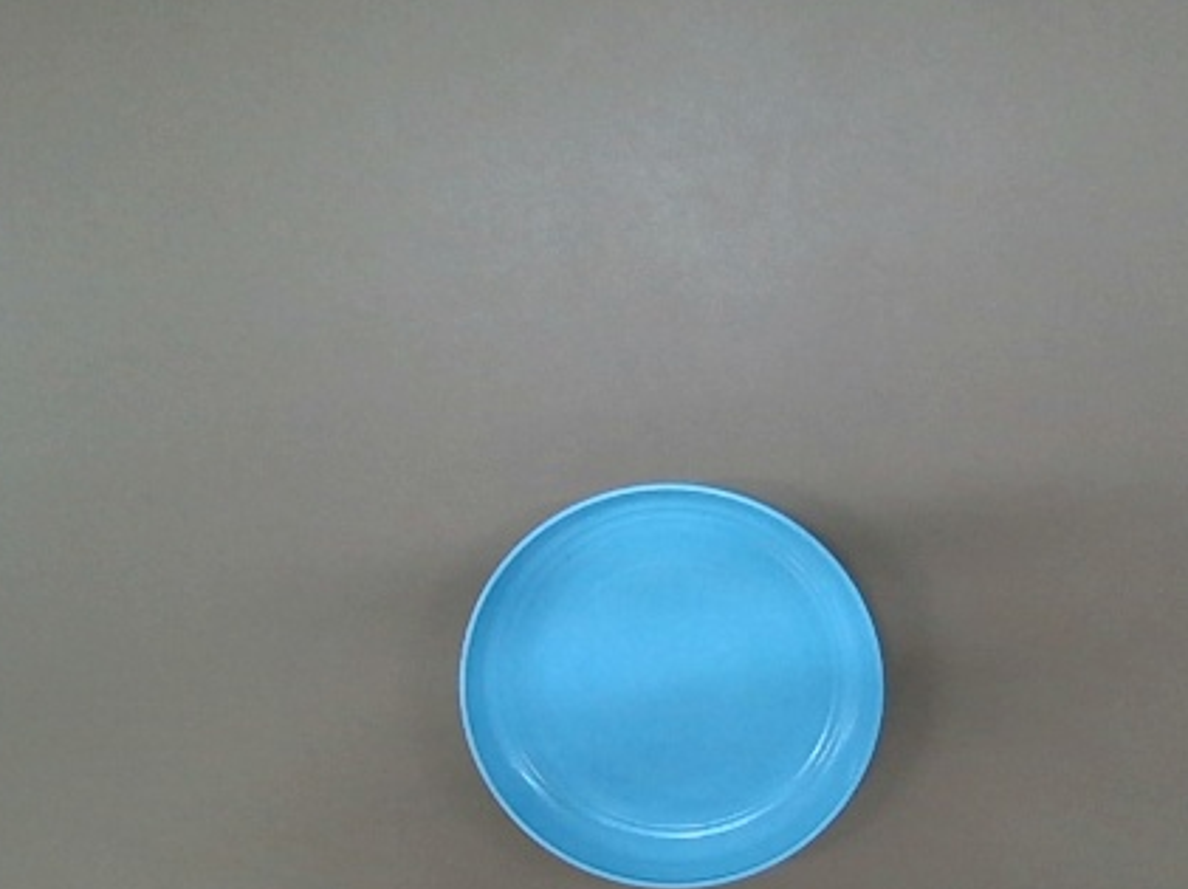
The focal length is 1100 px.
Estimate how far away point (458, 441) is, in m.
0.512
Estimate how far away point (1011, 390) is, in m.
0.509
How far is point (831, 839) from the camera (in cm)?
55.1
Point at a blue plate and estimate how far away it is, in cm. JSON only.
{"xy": [673, 658], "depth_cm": 52.7}
